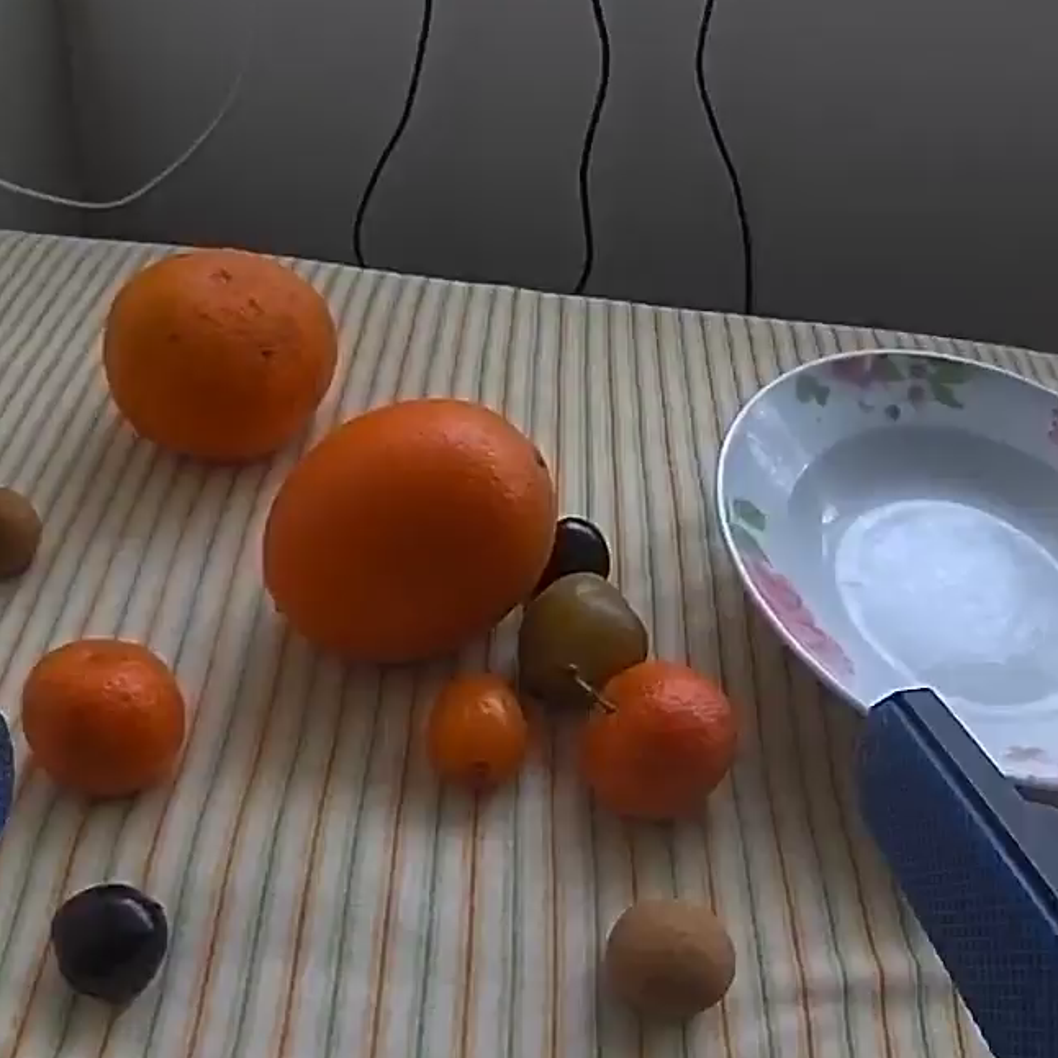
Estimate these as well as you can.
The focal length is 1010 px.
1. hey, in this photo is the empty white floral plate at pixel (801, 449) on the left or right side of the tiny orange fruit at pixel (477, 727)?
Right
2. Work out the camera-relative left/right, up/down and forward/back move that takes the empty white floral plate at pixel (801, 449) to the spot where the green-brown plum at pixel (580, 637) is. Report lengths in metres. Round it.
0.08 m left / 0.04 m down / 0.06 m back
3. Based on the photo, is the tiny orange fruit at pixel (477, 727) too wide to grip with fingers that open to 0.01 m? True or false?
True
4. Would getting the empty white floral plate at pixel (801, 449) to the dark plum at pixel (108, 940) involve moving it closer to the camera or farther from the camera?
Closer
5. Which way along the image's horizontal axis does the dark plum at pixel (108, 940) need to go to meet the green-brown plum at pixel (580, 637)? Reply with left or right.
Right
